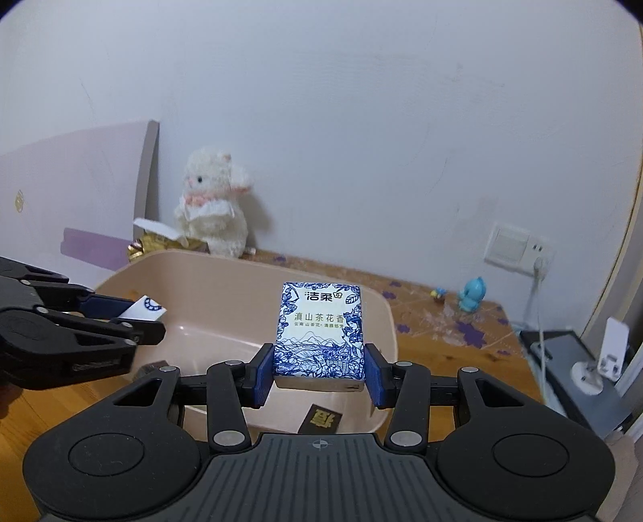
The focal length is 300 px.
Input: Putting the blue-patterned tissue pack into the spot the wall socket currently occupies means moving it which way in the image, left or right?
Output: right
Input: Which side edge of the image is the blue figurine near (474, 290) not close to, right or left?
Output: left
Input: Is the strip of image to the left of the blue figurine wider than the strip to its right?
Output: yes
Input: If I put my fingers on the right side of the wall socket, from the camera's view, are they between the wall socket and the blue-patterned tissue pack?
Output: no
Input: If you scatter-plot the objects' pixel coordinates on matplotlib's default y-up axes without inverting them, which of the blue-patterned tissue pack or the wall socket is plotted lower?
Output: the wall socket
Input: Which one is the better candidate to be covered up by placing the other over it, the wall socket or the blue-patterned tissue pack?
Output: the blue-patterned tissue pack
